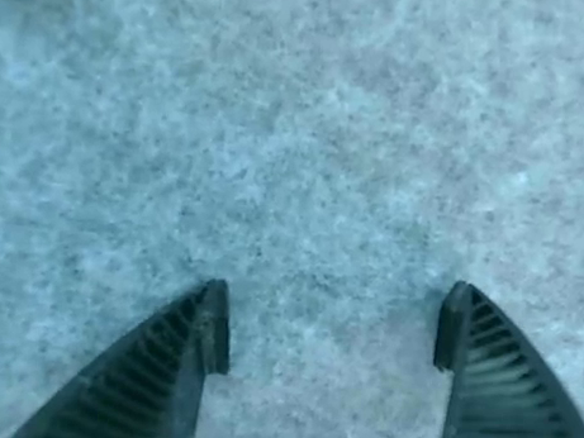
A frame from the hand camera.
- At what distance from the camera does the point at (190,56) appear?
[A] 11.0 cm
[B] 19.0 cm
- A
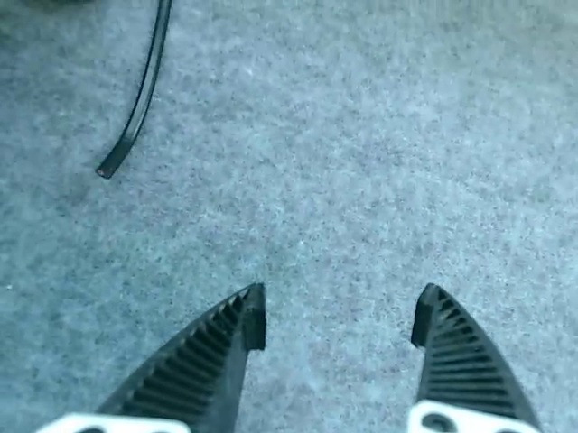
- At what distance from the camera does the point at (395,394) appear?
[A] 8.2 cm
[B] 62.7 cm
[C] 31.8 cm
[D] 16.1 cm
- D
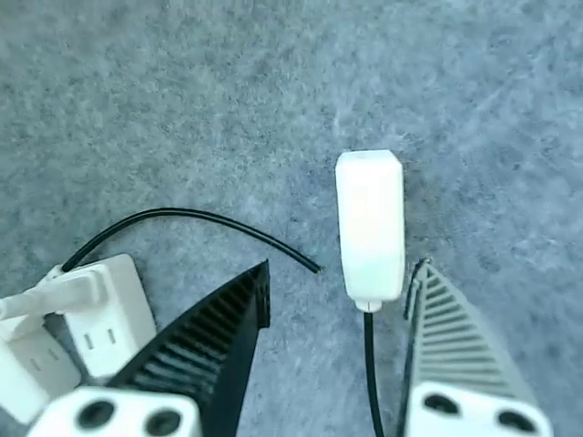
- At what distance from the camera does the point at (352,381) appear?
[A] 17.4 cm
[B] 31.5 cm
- A
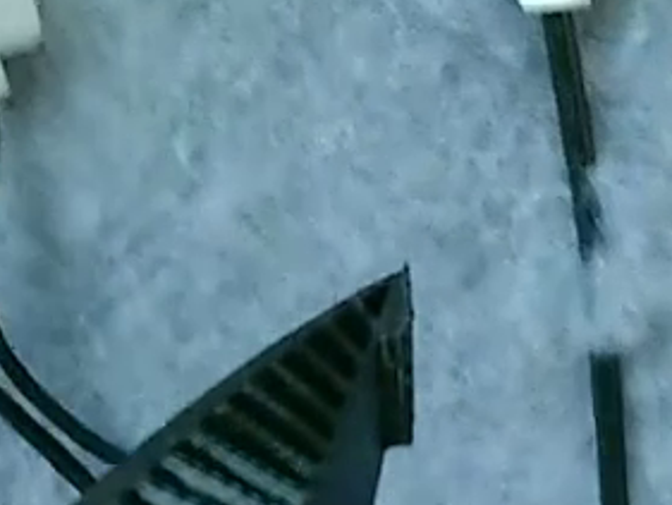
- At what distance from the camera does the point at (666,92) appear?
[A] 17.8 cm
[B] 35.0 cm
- A
